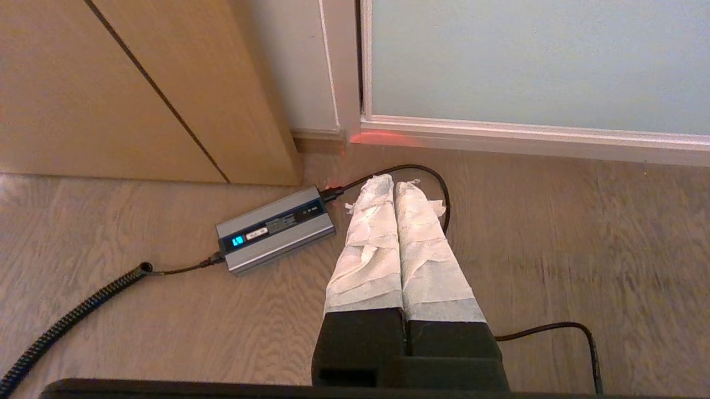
> Need depth of the wardrobe door at pixel <532, 61> from the camera.
60.6 cm.
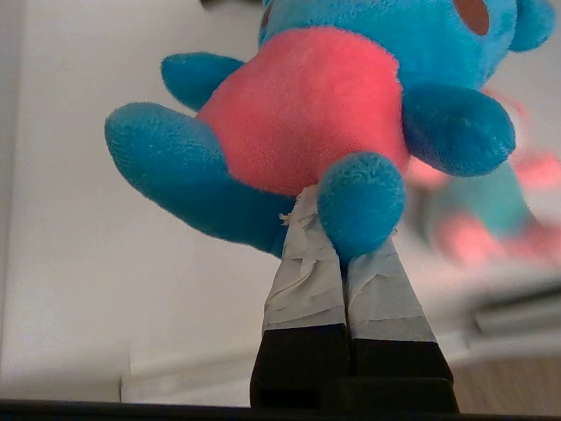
> Need depth of point <61, 57> from the camera.
39.6 cm.
